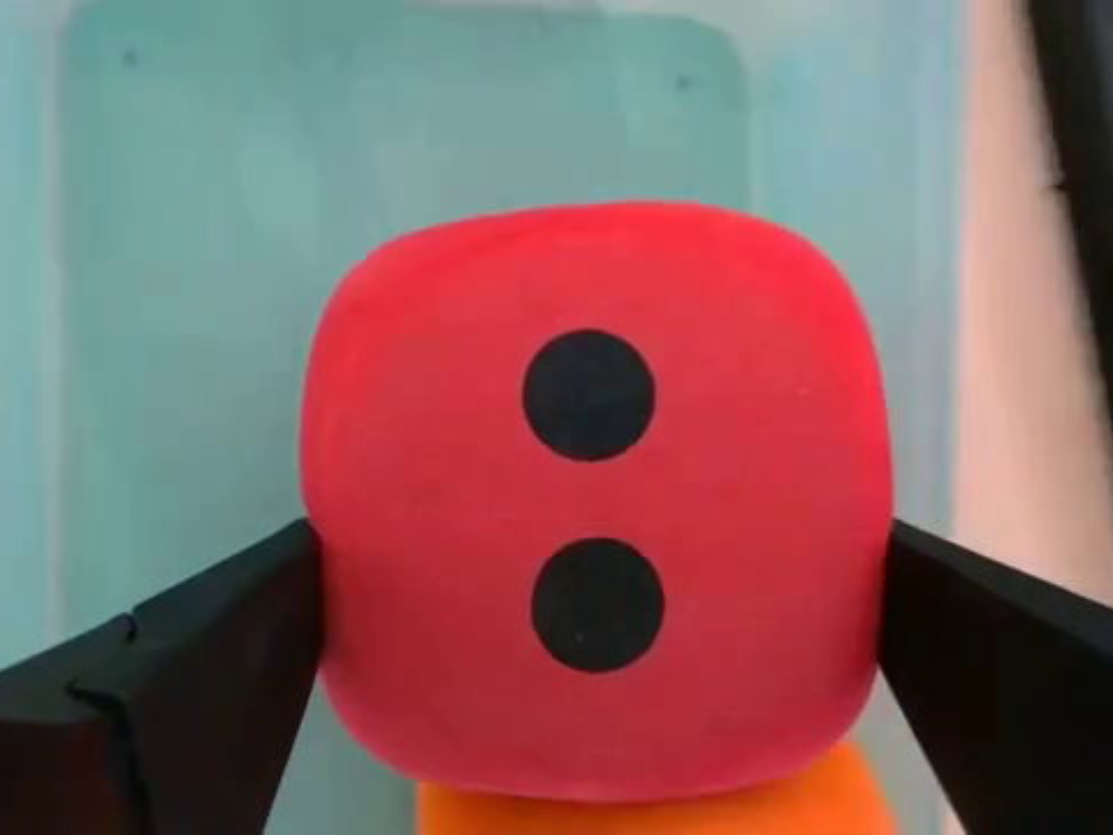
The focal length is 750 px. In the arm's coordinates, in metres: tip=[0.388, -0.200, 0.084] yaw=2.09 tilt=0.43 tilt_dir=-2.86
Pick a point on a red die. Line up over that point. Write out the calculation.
Red die: at (599, 448)
Where the gripper would land: (589, 545)
Error right in the image ≈ -0.002 m
Error up in the image ≈ 0.014 m
Image right, in the arm's axes = (cos(yaw), sin(yaw)) = (cos(2.09), sin(2.09)) = (-0.496, 0.868)
Image up, in the arm's axes = (-sin(yaw), cos(yaw)) = (-0.868, -0.496)
Move = error right × image right + error up × image up = -0.002 × (-0.496, 0.868) + 0.014 × (-0.868, -0.496) = (-0.011, -0.009) m
Target = tip + move = (0.388, -0.200) + (-0.011, -0.009) = (0.377, -0.209) m
Length of the move = √((-0.011)² + (-0.009)²) = 0.014 m
Lined up before the move (within 0.02 m)? 0.014 < 0.02, so yes
